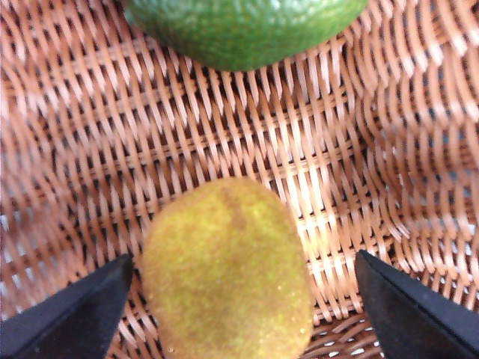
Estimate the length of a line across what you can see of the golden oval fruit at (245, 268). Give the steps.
Physical span ≈ 5.5 cm
Edge pixels: (139, 268), (307, 268)
Apparent span = 307 - 139 = 168 px
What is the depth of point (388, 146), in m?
0.138
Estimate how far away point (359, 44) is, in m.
0.137
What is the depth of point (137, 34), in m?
0.142
